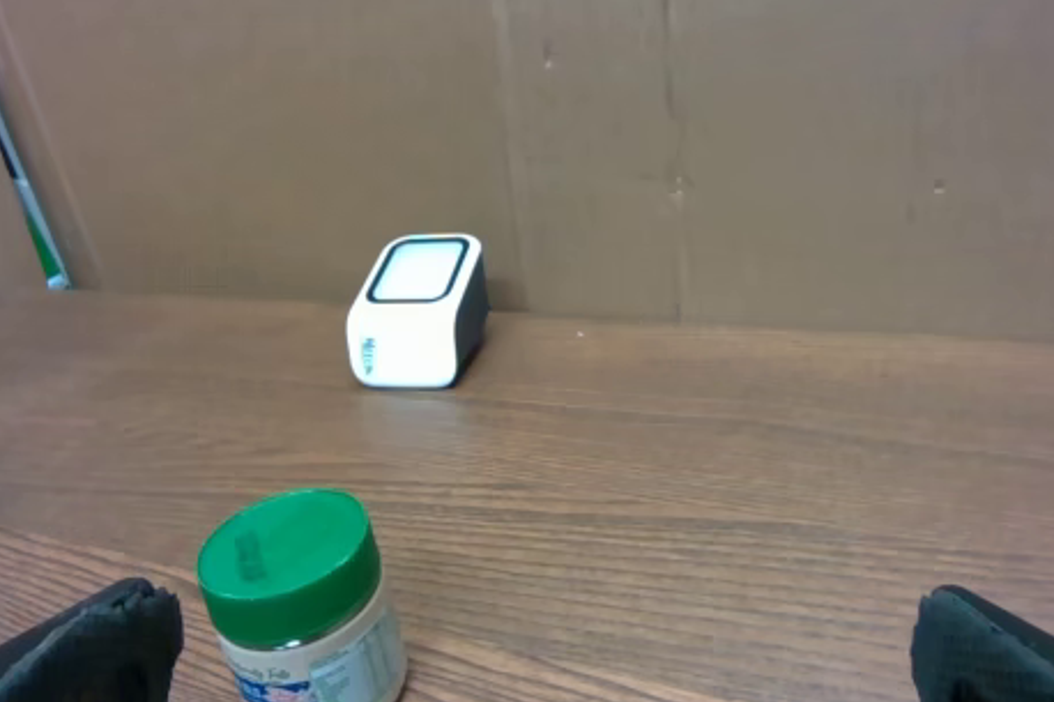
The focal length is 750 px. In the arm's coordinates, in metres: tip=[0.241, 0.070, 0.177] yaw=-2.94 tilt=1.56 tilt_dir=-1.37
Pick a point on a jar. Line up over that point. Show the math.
Jar: at (293, 578)
Spot straight below the gripper: below the image
Gap right in the image ≈ -0.106 m
Gap up in the image ≈ 0.133 m
Image right, in the arm's axes = (cos(yaw), sin(yaw)) = (cos(-2.94), sin(-2.94)) = (-0.980, -0.200)
Image up, in the arm's axes = (-sin(yaw), cos(yaw)) = (0.200, -0.980)
Move = gap right × image right + gap up × image up = -0.106 × (-0.980, -0.200) + 0.133 × (0.200, -0.980) = (0.130, -0.109) m
Target = tip + move = (0.241, 0.070) + (0.130, -0.109) = (0.371, -0.039) m
Distance to move = √(0.130² + (-0.109)²) = 0.170 m
Lined up already (within 0.02 m)? 0.170 ≥ 0.02, so no
